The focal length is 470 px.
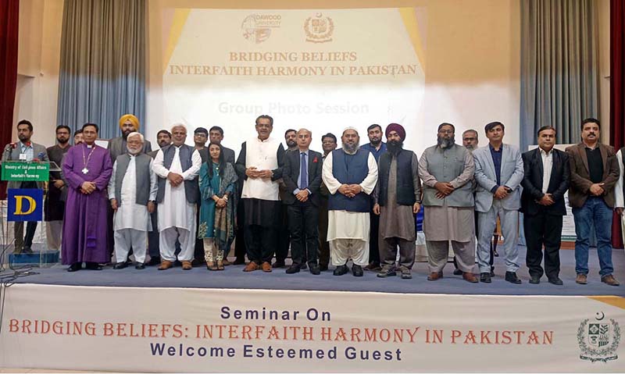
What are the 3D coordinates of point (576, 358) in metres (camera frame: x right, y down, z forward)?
(1.80, 1.17, 3.20)

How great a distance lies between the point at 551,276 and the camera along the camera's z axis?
3.73m

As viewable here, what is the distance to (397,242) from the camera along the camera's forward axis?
4047 mm

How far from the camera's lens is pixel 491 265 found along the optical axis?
4.17m

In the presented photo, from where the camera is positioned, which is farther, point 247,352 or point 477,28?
point 477,28

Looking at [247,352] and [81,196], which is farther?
[81,196]

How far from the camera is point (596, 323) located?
3234mm

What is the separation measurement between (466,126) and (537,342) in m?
4.24

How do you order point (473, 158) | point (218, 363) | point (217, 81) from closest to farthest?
point (218, 363), point (473, 158), point (217, 81)

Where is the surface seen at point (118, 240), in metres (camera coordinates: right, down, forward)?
(-1.73, 0.47, 4.19)

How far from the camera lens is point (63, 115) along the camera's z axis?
23.6 feet

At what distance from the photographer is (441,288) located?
3.47 metres

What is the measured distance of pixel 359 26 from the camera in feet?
22.3

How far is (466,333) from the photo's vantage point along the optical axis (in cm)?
323

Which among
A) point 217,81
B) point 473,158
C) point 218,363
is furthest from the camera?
point 217,81

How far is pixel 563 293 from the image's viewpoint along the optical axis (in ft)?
11.0

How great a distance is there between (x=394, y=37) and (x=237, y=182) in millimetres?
3685

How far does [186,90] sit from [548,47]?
5.32 meters

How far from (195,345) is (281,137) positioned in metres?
4.03

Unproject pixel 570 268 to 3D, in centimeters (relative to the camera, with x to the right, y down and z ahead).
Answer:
(250, 79, 455)

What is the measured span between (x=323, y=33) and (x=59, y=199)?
13.6 ft

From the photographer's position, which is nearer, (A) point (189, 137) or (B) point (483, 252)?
(B) point (483, 252)

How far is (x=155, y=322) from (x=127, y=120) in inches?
83.3
